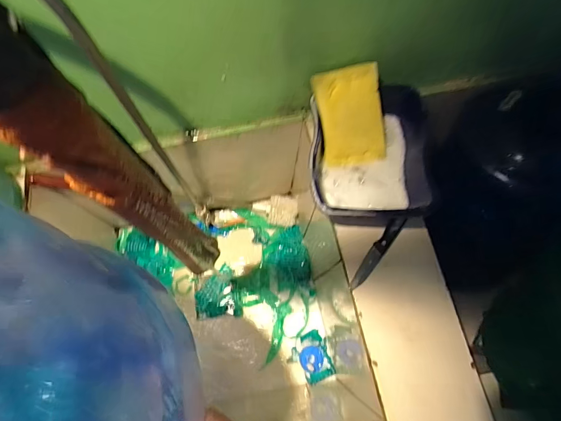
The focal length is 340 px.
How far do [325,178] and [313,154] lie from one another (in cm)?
5.7

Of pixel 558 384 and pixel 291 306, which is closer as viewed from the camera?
pixel 558 384

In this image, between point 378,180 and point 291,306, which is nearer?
point 378,180

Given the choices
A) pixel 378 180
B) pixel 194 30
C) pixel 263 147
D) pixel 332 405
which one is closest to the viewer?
pixel 194 30

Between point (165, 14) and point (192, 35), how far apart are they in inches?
1.56

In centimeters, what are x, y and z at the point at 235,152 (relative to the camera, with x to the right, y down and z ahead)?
(-13.0, -16.6, 95.5)

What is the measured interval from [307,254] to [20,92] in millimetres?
782

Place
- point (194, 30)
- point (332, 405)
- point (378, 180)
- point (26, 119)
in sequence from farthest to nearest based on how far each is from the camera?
1. point (332, 405)
2. point (378, 180)
3. point (194, 30)
4. point (26, 119)

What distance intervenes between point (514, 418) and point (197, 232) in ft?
2.023

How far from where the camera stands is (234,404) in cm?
76.2

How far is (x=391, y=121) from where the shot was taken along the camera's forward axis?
56.4 centimetres

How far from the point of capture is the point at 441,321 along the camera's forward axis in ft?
1.640

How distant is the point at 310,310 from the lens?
0.848 m

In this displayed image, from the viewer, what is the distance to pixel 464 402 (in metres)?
0.469

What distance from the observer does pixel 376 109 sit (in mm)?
509

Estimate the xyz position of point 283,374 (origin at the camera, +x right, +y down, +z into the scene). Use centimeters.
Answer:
(0.5, 38.8, 79.7)

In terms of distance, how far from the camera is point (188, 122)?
0.549 meters

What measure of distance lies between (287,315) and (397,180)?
47.0 centimetres

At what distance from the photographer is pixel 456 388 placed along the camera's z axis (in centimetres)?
47.5

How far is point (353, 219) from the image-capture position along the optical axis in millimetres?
549

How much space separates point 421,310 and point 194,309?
55.0cm

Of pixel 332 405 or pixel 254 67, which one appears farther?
pixel 332 405

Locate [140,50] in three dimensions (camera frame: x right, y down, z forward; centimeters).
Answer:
(-17.6, -20.2, 40.8)
